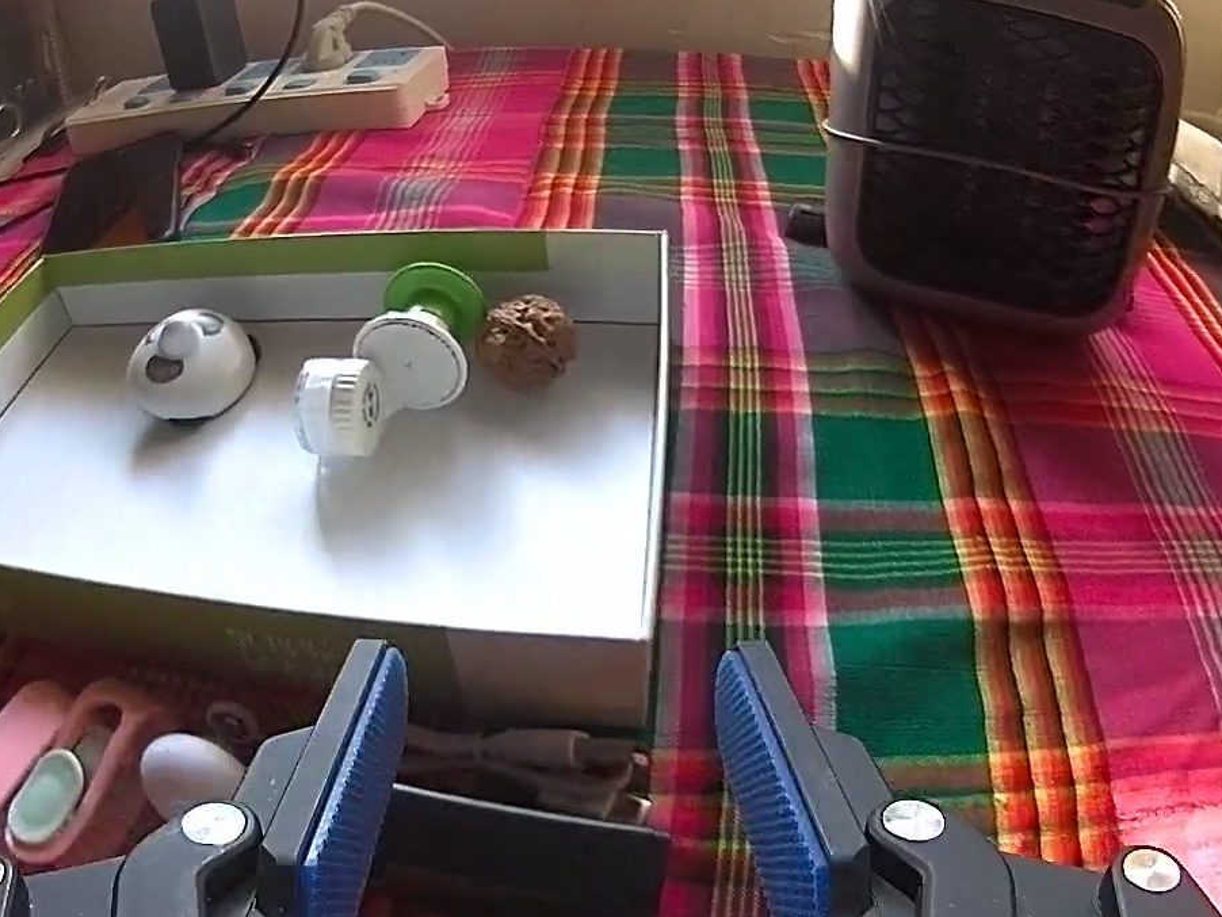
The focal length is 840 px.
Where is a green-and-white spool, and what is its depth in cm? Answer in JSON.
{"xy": [419, 331], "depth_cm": 22.7}
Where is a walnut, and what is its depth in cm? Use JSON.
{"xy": [527, 344], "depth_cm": 23.5}
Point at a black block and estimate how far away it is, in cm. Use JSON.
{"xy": [514, 852], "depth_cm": 13.1}
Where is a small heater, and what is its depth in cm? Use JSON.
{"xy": [1001, 121], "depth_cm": 21.2}
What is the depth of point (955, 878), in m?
0.067
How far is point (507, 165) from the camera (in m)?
0.377
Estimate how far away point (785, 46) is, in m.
0.513
